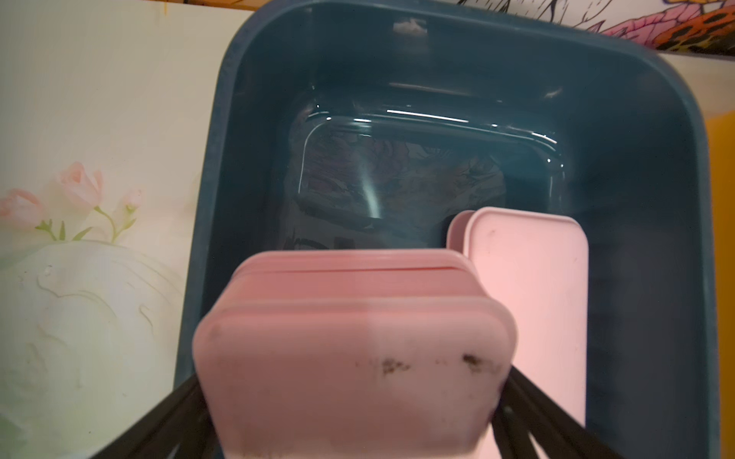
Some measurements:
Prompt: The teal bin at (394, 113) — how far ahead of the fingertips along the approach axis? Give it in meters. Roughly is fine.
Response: roughly 0.14 meters

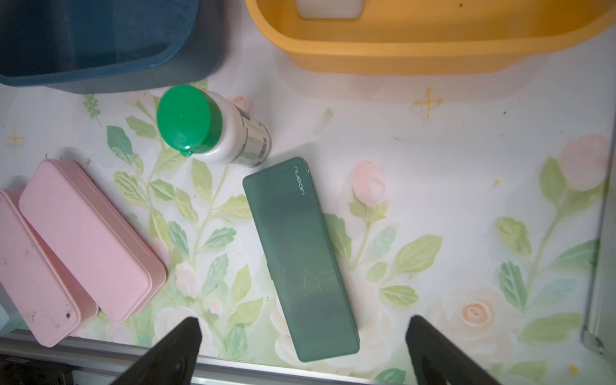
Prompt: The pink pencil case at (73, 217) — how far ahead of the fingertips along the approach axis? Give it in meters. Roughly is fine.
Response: roughly 0.16 meters

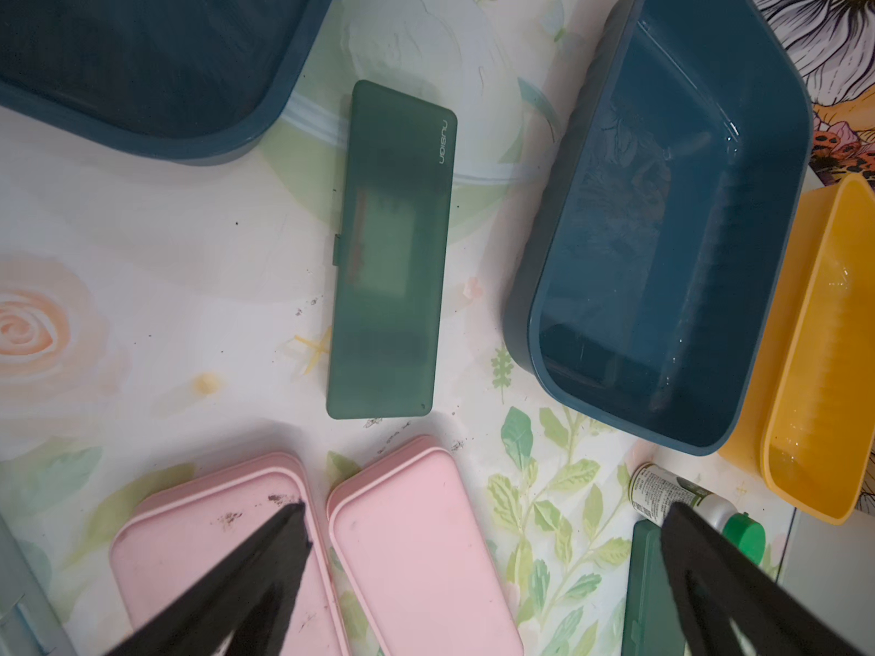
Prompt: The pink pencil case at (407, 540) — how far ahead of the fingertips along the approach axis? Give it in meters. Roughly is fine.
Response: roughly 0.09 meters

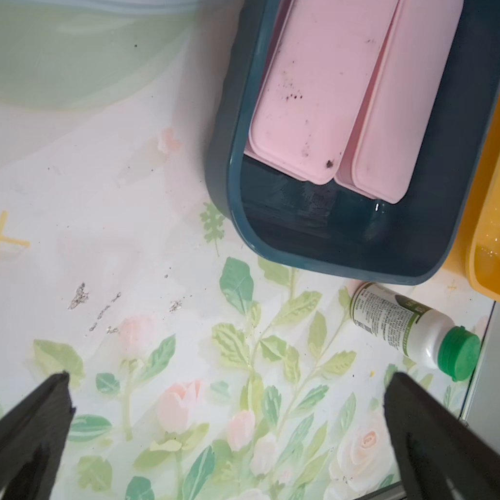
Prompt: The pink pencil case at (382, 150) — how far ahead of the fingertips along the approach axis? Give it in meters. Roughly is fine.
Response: roughly 0.21 meters

